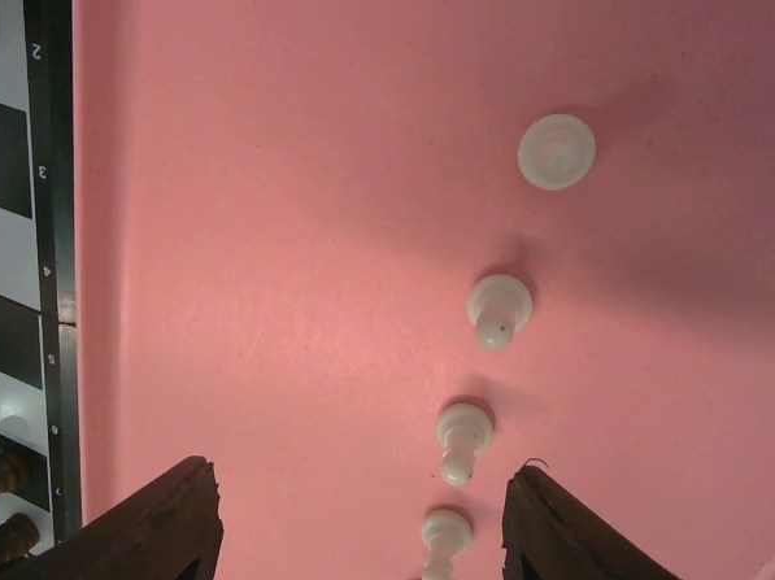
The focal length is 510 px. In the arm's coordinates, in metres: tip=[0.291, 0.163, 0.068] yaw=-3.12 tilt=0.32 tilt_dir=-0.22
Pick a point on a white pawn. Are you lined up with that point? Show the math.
White pawn: at (447, 532)
Spot straight below the gripper: (426, 363)
Offset right in the image ≈ 0.010 m
Offset up in the image ≈ -0.054 m
Image right, in the arm's axes = (cos(yaw), sin(yaw)) = (cos(-3.12), sin(-3.12)) = (-1.000, -0.022)
Image up, in the arm's axes = (-sin(yaw), cos(yaw)) = (0.022, -1.000)
Move = offset right · image right + offset up · image up = 0.010 · (-1.000, -0.022) + (-0.054) · (0.022, -1.000) = (-0.011, 0.054) m
Goal = tip + move = (0.291, 0.163) + (-0.011, 0.054) = (0.280, 0.217) m
Distance to move = √((-0.011)² + 0.054²) = 0.055 m
Lined up (within 0.02 m)? 0.055 ≥ 0.02, so no
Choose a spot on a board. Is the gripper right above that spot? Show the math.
Board: at (9, 162)
Spot straight below the gripper: (426, 363)
Offset right in the image ≈ -0.123 m
Offset up in the image ≈ 0.054 m
Image right, in the arm's axes = (cos(yaw), sin(yaw)) = (cos(-3.12), sin(-3.12)) = (-1.000, -0.022)
Image up, in the arm's axes = (-sin(yaw), cos(yaw)) = (0.022, -1.000)
Move = offset right · image right + offset up · image up = -0.123 · (-1.000, -0.022) + 0.054 · (0.022, -1.000) = (0.124, -0.051) m
Goal = tip + move = (0.291, 0.163) + (0.124, -0.051) = (0.415, 0.112) m
Distance to move = √(0.124² + (-0.051)²) = 0.134 m
Lined up (within 0.02 m)? 0.134 ≥ 0.02, so no
